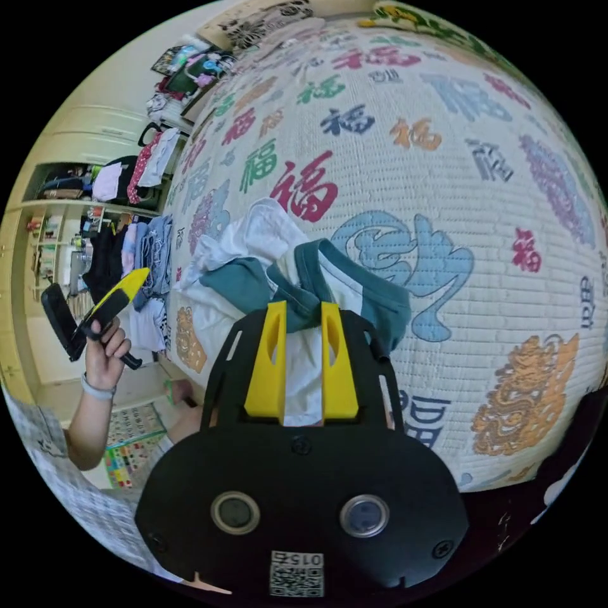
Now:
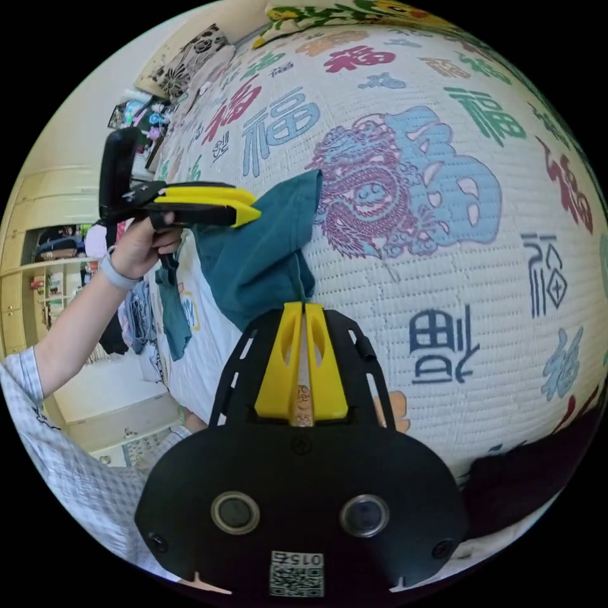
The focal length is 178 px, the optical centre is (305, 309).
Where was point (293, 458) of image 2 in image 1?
on the gripper
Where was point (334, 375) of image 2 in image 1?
moved
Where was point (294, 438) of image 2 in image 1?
on the gripper
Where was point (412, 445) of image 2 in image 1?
on the gripper
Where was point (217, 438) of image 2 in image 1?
on the gripper
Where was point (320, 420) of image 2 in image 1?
on the gripper
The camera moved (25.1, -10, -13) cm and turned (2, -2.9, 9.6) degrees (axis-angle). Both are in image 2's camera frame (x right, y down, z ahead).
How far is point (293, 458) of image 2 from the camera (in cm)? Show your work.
Match in image 1: it moves with the camera, so can't triangulate
Depth ~ 4.1 cm
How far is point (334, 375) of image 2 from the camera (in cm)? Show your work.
Match in image 1: it moved, so can't triangulate
Depth ~ 7.2 cm
